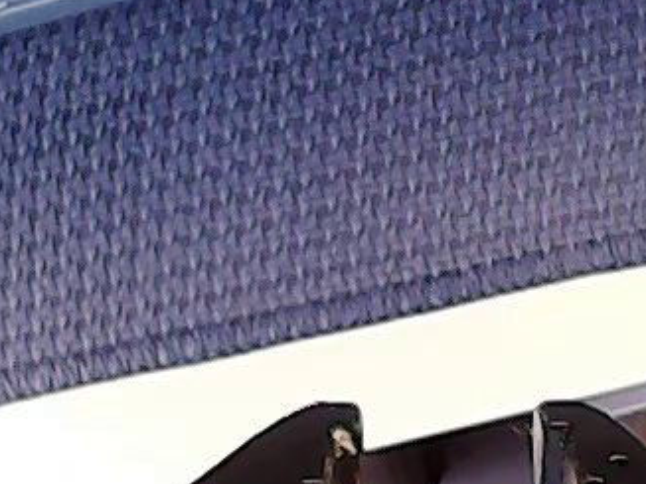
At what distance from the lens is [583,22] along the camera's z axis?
329 millimetres

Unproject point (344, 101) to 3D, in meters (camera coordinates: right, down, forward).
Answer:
(0.006, -0.037, 0.339)

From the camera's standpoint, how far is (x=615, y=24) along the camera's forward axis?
12.94 inches

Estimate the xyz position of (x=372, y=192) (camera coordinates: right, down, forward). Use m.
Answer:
(0.013, -0.013, 0.342)

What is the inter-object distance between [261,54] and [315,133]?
0.025m

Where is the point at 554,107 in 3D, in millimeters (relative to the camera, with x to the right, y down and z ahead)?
(60, -35, 333)

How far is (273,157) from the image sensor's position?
0.343m

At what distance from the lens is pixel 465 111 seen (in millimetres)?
336

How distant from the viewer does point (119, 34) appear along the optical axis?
1.127ft

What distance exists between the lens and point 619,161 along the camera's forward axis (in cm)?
33.4

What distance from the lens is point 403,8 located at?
33.4cm

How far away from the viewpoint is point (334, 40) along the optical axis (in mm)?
337

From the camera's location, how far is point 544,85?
13.10 inches

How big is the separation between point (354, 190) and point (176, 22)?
0.211 feet
